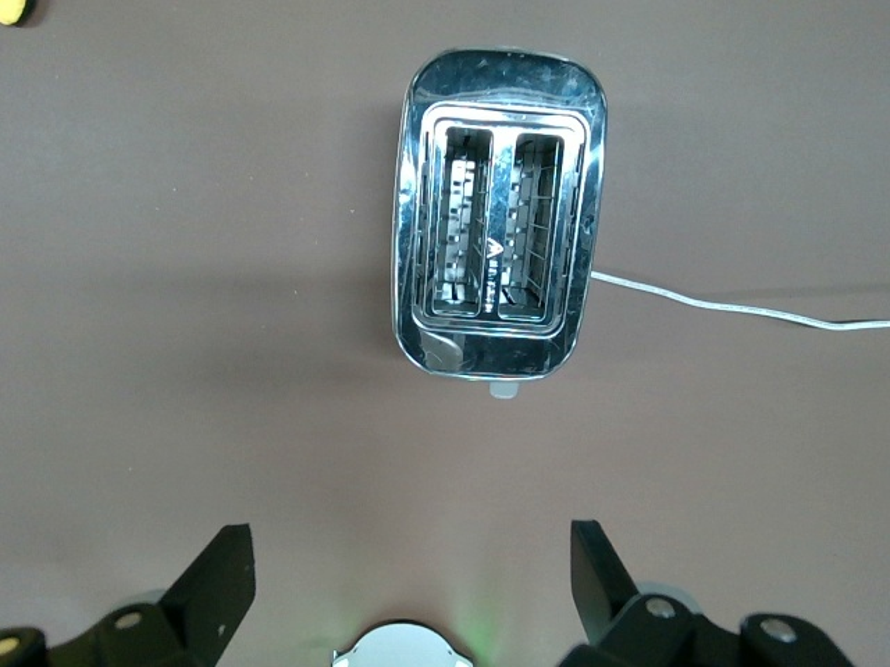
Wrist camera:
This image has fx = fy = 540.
How long would the toaster be if I held it up to a ruler?
(1) 0.24 metres
(2) 0.35 metres
(3) 0.17 metres
Answer:
(1)
From this photo, how wide is the toaster?
(1) 0.27 metres
(2) 0.15 metres
Answer:
(2)
Range to the toaster?
(1) 0.66 metres
(2) 0.41 metres
(3) 0.25 metres
Answer:
(2)
